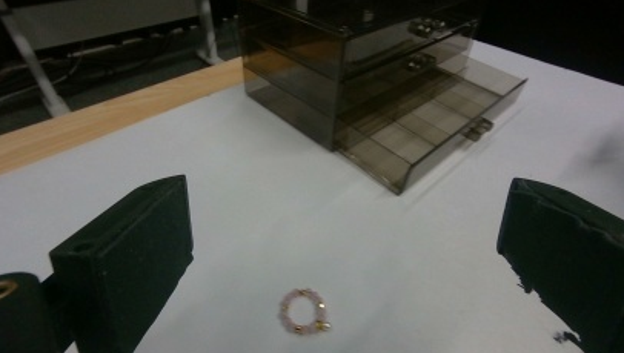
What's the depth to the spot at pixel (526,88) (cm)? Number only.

40.6

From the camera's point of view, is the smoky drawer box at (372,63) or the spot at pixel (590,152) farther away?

spot at pixel (590,152)

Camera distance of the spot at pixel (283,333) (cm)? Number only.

18.3

